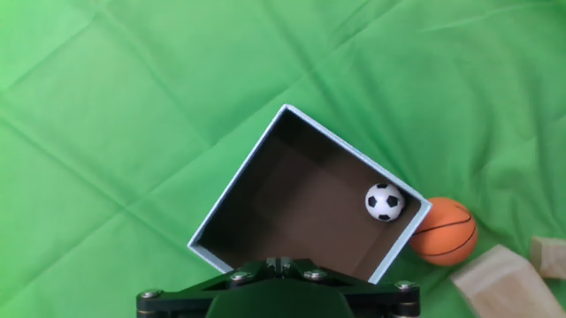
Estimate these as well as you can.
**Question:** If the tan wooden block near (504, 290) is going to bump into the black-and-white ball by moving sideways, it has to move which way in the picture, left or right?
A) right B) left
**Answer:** B

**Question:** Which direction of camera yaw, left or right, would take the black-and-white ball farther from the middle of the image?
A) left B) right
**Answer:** A

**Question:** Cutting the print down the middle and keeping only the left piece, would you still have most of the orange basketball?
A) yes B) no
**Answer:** B

